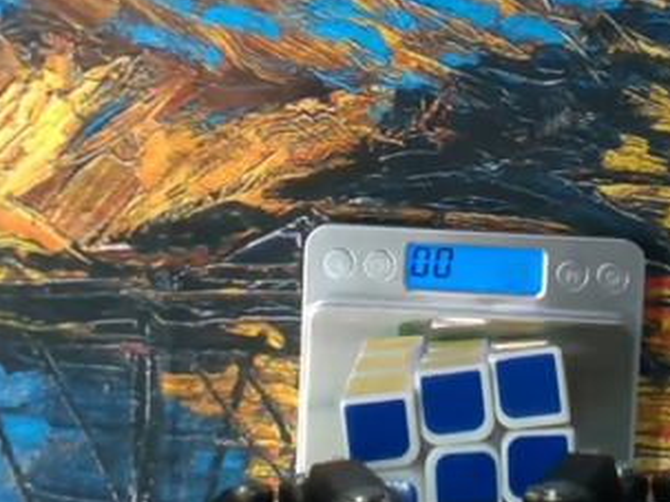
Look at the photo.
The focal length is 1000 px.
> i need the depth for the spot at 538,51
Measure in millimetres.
~302 millimetres
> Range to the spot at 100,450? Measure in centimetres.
~34.0 centimetres
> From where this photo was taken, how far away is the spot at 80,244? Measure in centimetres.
~33.0 centimetres
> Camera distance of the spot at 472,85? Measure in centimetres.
~30.7 centimetres
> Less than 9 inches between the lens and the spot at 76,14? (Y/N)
N
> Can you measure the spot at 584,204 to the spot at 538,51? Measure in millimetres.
~50 millimetres
